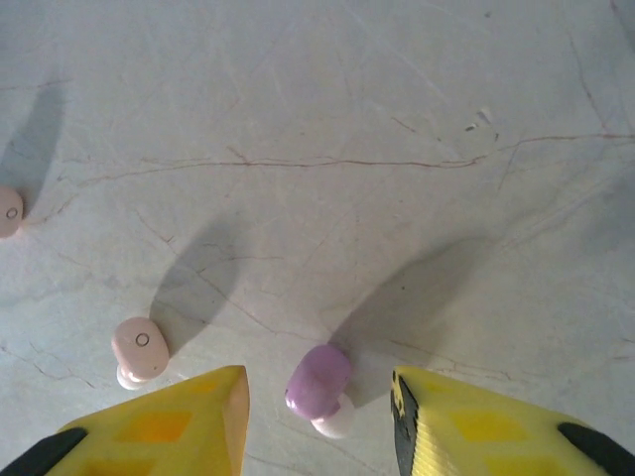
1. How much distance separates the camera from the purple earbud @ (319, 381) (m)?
0.109m
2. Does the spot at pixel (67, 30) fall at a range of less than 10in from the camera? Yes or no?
Yes
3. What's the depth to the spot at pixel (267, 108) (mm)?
106mm
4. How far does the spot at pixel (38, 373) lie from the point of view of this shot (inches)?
6.5in
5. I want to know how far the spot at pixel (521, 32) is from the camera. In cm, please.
8.3cm
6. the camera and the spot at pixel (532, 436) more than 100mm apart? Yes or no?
No
